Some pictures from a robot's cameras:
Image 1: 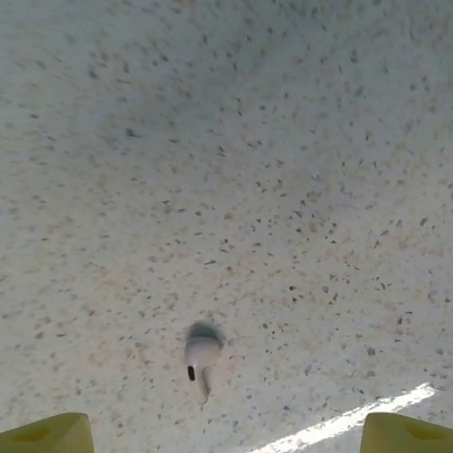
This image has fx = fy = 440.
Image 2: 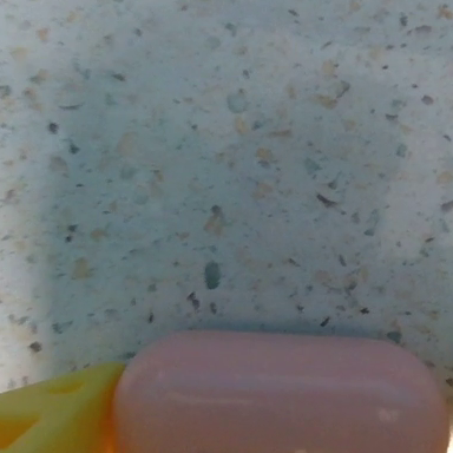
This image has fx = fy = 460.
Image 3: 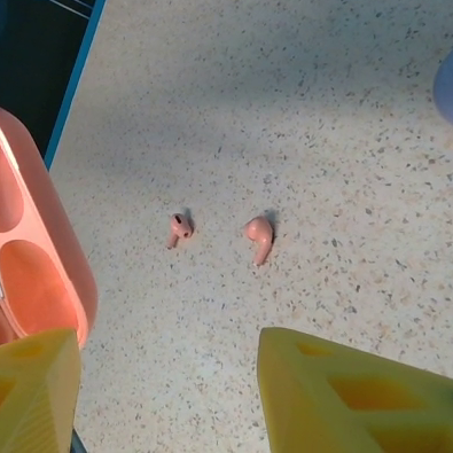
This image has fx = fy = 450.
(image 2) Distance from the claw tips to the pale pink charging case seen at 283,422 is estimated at 0.8 inches.
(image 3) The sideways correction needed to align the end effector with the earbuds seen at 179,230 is 0.5 inches to the right.
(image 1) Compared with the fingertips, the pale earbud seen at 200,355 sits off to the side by 0.4 inches to the left.
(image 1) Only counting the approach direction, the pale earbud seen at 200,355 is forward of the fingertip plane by 3.6 inches.
